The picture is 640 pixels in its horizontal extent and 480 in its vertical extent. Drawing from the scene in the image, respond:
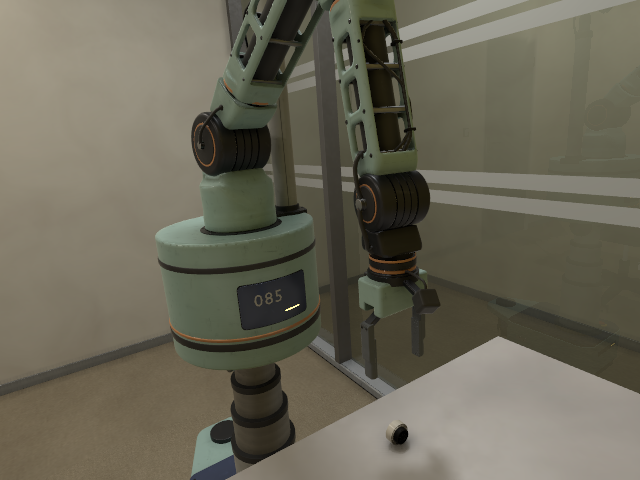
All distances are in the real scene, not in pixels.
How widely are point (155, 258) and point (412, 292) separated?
2.249 meters

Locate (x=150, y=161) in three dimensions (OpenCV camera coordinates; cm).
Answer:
(-98.9, -45.8, 233.5)

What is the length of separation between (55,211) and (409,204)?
223.2 cm

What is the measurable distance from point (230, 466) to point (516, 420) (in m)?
0.944

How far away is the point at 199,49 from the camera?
2374 mm

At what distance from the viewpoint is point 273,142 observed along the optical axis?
2.992 feet

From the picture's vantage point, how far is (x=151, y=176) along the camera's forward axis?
2.352 meters

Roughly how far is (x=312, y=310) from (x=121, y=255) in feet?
6.123

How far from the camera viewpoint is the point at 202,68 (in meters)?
2.402

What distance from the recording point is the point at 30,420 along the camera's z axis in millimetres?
1913

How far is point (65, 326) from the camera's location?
7.363ft

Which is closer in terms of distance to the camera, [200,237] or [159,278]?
[200,237]

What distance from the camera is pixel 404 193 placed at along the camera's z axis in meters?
0.484

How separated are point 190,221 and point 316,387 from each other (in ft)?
4.403

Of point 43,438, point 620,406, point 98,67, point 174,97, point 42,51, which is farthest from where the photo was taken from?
point 174,97

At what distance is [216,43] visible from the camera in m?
2.421

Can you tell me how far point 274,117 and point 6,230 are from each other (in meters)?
1.881

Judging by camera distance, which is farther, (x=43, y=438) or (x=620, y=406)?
(x=43, y=438)

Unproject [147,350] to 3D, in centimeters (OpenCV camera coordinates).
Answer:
(-107.5, 68.8, 249.2)

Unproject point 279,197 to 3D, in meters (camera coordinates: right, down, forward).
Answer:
(-0.095, -0.100, 0.943)

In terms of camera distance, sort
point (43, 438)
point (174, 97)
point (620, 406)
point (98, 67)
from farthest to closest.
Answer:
point (174, 97) → point (98, 67) → point (43, 438) → point (620, 406)

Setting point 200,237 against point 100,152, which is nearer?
point 200,237

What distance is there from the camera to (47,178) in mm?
2081
